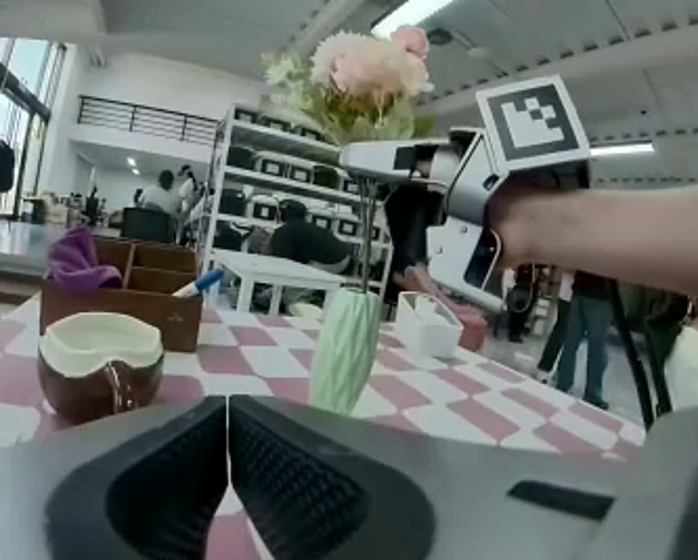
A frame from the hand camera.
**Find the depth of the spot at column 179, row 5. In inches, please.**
around 73.8 inches

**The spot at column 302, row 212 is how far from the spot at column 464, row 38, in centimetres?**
around 200.7 centimetres

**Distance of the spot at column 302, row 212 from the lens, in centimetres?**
around 297.1 centimetres

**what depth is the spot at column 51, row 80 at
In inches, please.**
around 109.5 inches

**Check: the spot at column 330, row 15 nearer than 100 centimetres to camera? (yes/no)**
no

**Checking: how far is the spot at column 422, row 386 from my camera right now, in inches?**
around 17.5 inches

